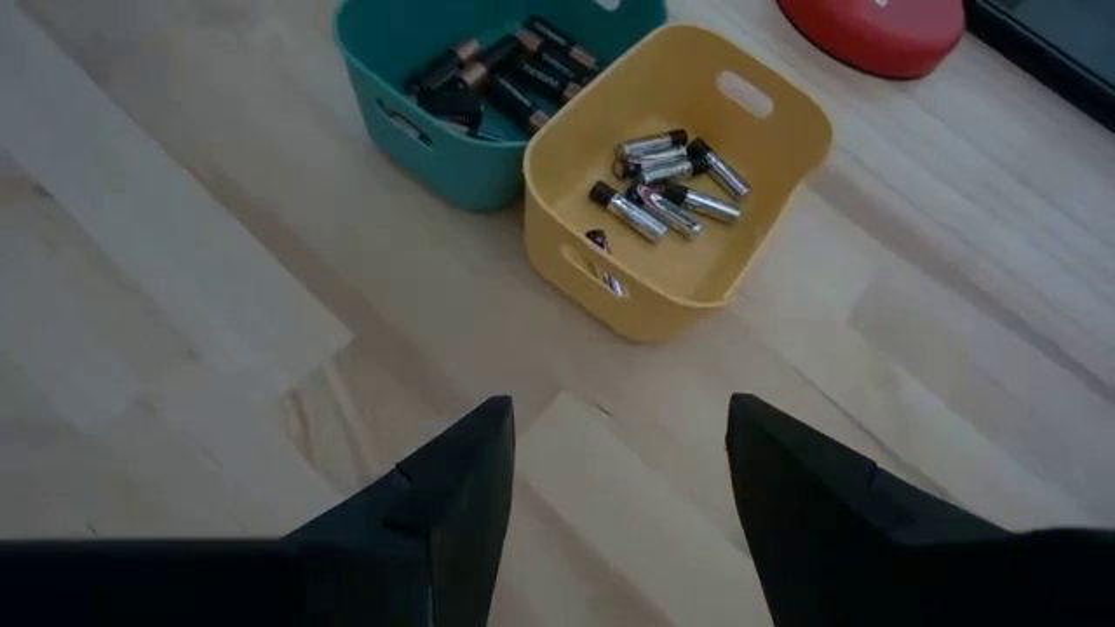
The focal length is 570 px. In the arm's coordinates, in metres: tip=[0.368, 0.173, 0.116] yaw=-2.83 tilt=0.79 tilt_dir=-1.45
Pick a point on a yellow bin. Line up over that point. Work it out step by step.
Yellow bin: at (671, 86)
Where the gripper would land: (528, 491)
Offset right in the image: about 0.069 m
Offset up in the image: about 0.208 m
Image right, in the arm's axes = (cos(yaw), sin(yaw)) = (cos(-2.83), sin(-2.83)) = (-0.952, -0.307)
Image up, in the arm's axes = (-sin(yaw), cos(yaw)) = (0.307, -0.952)
Move = offset right * image right + offset up * image up = 0.069 * (-0.952, -0.307) + 0.208 * (0.307, -0.952) = (-0.002, -0.219) m
Goal = tip + move = (0.368, 0.173) + (-0.002, -0.219) = (0.366, -0.046) m
Distance to move = sqrt((-0.002)^2 + (-0.219)^2) = 0.219 m
Lined up before the move (within 0.02 m)? 0.219 >= 0.02, so no
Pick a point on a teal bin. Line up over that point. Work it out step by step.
Teal bin: at (392, 32)
Where the gripper would land: (528, 491)
Offset right in the image: about -0.074 m
Offset up in the image: about 0.207 m
Image right, in the arm's axes = (cos(yaw), sin(yaw)) = (cos(-2.83), sin(-2.83)) = (-0.952, -0.307)
Image up, in the arm's axes = (-sin(yaw), cos(yaw)) = (0.307, -0.952)
Move = offset right * image right + offset up * image up = -0.074 * (-0.952, -0.307) + 0.207 * (0.307, -0.952) = (0.134, -0.174) m
Goal = tip + move = (0.368, 0.173) + (0.134, -0.174) = (0.502, -0.001) m
Distance to move = sqrt(0.134^2 + (-0.174)^2) = 0.220 m
Lined up before the move (within 0.02 m)? 0.220 >= 0.02, so no
